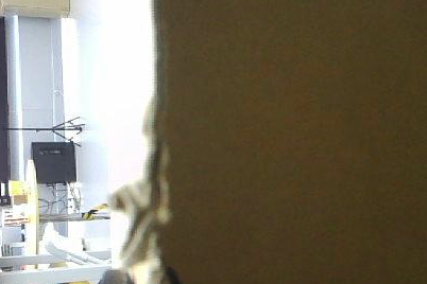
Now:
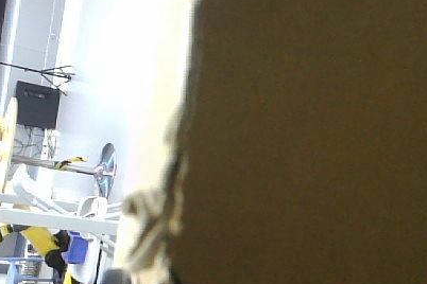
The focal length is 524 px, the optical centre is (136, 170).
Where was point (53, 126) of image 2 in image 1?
[74, 178]
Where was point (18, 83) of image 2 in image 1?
[32, 144]
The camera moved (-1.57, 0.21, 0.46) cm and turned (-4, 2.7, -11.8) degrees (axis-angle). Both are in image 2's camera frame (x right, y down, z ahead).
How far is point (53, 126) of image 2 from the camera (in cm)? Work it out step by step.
In image 1: (74, 178)
Lens distortion: small
With the camera's turn undone = (74, 178) rotated by (4, -2.7, 11.8) degrees = (52, 126)
Parallax in x = 52 - 53 = -1 px, too small to triangulate
Depth by eye: about 578.2 cm
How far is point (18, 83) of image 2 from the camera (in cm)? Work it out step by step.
In image 1: (32, 144)
Lens distortion: small
With the camera's turn undone = (32, 144) rotated by (4, -2.7, 11.8) degrees = (17, 83)
Parallax in x = 17 - 18 = -1 px, too small to triangulate
Depth by eye: about 566.5 cm
